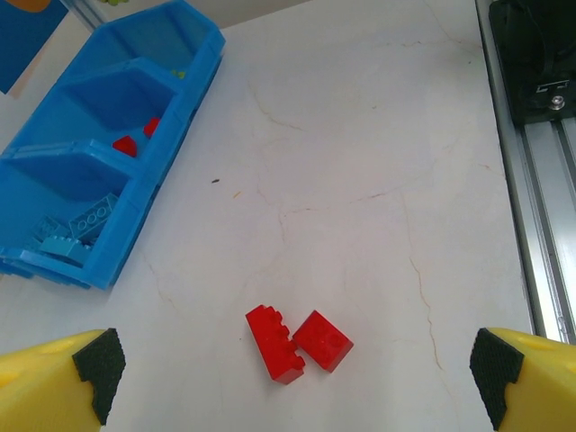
Quick check: fingertips to the red lego at 284,364, along the approach axis, how far? No need to be exact.
=> Approximately 14 centimetres
Which vertical adjustment, up or down in the camera picture, aims the jaws straight at the red lego at 284,364?
=> Down
